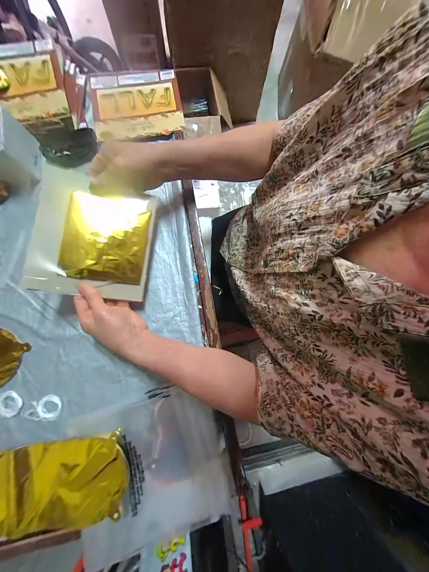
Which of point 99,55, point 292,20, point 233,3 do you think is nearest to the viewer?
point 233,3

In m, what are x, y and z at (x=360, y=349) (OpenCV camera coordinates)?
(0.143, 0.062, 0.179)

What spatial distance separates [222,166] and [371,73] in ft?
0.69

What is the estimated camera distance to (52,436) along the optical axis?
325 millimetres

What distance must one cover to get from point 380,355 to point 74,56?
1.88 m

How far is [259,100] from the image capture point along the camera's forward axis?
132.0cm

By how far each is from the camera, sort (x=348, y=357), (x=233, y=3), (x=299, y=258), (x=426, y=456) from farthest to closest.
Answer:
(x=233, y=3) → (x=299, y=258) → (x=348, y=357) → (x=426, y=456)

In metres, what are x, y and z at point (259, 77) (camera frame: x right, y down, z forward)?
(0.277, -1.286, 1.132)

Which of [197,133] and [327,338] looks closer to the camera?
[327,338]

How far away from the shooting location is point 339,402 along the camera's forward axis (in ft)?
0.62

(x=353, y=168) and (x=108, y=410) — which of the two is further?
(x=108, y=410)

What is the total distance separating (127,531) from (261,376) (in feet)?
1.07

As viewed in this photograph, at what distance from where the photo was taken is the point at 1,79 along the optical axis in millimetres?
358

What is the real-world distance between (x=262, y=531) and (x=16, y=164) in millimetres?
1484

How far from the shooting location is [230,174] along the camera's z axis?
1.173 feet

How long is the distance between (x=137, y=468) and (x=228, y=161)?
0.57 meters

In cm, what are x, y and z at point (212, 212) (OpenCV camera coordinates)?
(-1.4, -41.7, 104.8)

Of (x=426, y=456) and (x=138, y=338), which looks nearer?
(x=426, y=456)

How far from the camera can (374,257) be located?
0.17 m

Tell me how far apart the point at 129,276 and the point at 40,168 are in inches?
12.37

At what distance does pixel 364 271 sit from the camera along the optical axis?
0.17 metres

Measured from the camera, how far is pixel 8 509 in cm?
30.9

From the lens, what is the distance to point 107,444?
1.047 ft
